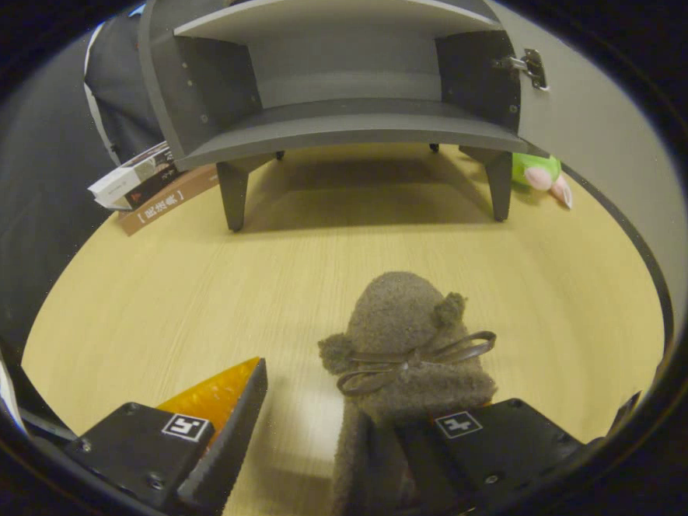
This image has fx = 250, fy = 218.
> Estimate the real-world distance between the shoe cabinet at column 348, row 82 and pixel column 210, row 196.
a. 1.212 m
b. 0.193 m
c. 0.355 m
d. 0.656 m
c
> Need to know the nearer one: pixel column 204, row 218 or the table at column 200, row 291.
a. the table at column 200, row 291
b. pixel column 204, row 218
a
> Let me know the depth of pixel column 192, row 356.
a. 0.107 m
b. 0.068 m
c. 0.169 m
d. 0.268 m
c
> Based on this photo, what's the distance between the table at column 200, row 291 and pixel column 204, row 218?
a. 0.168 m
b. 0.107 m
a
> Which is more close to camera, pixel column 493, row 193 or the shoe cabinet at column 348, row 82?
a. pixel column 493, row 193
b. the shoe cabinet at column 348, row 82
a
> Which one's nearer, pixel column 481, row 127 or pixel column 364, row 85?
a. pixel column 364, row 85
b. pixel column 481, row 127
b
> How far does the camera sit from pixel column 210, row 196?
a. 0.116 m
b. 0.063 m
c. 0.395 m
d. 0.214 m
c
